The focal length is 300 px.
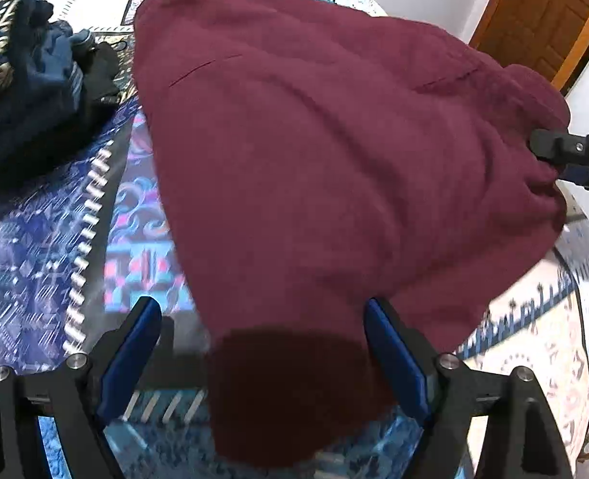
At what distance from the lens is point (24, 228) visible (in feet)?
0.418

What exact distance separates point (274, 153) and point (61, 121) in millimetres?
165

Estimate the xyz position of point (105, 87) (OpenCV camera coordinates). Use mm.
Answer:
(-166, -135, 198)

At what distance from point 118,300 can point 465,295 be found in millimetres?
172

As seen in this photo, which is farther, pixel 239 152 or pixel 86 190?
pixel 86 190

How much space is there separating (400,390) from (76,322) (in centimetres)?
14.4

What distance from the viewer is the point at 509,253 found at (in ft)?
0.460

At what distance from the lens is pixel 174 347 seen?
118mm

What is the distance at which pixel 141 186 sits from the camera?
151mm

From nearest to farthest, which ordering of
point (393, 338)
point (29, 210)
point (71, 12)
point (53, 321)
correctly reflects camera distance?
point (393, 338), point (53, 321), point (29, 210), point (71, 12)

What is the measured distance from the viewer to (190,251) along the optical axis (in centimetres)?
11.5

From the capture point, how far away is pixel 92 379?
5.7cm

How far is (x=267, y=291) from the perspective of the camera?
0.105 metres

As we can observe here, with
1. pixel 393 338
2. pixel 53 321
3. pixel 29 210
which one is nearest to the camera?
pixel 393 338

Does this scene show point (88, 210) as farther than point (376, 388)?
Yes

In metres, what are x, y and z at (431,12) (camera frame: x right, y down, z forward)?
(0.944, -1.426, 1.332)

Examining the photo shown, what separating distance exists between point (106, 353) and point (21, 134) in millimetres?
168

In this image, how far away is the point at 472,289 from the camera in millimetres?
131

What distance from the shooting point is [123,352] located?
72mm

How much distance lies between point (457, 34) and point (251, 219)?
7.832ft

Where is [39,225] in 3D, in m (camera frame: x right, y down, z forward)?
(-0.155, -0.006, 0.131)

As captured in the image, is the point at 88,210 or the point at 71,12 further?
the point at 71,12

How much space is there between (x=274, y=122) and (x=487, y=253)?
0.426 feet
